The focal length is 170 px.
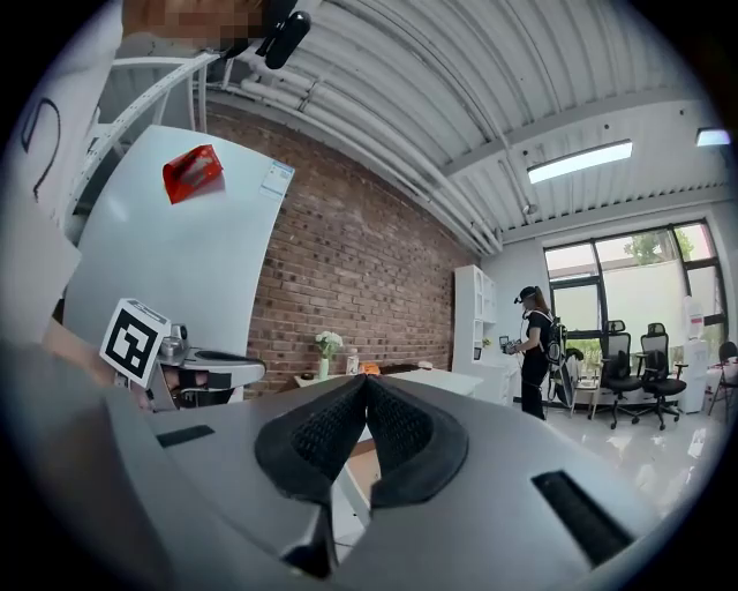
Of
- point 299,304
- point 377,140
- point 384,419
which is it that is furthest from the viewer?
point 377,140

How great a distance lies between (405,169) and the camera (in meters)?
1.412

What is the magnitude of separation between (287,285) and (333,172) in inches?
39.78

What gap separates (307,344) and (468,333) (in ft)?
5.671

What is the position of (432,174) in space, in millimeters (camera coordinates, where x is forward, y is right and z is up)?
(1439, 623, 1132)

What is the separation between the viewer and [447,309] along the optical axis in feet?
6.672

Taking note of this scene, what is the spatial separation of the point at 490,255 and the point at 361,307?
2.847 meters

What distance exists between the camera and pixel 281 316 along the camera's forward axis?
957 mm

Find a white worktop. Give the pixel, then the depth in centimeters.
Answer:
(434, 378), 118.4 centimeters

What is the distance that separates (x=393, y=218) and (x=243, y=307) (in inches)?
61.90

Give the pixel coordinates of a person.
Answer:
(537, 345)

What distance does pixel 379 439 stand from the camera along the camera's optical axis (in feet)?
0.291

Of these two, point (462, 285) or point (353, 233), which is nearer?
point (353, 233)

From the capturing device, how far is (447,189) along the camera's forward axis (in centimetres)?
159.1

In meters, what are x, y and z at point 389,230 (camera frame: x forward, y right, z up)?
(1.564, 0.194, 0.578)

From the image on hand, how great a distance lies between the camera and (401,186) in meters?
1.781

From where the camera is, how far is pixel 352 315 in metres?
1.242

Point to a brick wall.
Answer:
(345, 254)

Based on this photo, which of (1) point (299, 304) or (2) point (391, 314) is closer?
(1) point (299, 304)

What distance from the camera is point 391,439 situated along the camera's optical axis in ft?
0.262
